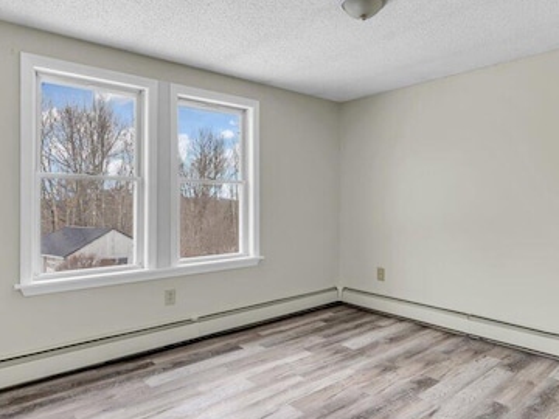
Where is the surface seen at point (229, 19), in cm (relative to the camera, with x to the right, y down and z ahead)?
(-29, -115, 253)

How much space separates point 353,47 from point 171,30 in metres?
1.22

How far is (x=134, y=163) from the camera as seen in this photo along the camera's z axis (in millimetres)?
3256

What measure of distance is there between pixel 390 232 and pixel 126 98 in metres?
2.60

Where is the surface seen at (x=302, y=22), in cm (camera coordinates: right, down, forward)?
(15, -115, 254)

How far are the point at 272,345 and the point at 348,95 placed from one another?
2534 millimetres

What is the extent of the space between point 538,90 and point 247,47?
2.16 metres

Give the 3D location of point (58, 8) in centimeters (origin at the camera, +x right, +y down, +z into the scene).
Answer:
(-124, -115, 249)

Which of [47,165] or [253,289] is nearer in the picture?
[47,165]

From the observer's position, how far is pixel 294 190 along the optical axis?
13.8 ft

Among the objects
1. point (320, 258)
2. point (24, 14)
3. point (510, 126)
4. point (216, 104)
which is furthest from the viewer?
point (320, 258)

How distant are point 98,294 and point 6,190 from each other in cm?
88

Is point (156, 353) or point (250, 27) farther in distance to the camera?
point (156, 353)

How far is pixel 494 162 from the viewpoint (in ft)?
10.5

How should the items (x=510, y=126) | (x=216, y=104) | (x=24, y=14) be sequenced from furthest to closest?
(x=216, y=104)
(x=510, y=126)
(x=24, y=14)

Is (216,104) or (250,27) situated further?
(216,104)

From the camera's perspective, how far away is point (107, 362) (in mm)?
3083

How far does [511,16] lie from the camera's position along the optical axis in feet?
7.62

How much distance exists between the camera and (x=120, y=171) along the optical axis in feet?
10.5

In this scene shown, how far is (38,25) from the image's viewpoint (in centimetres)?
275

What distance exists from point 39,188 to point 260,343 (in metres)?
1.90

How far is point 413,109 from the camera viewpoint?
3.81 meters

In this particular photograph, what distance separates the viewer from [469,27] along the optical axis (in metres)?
2.50
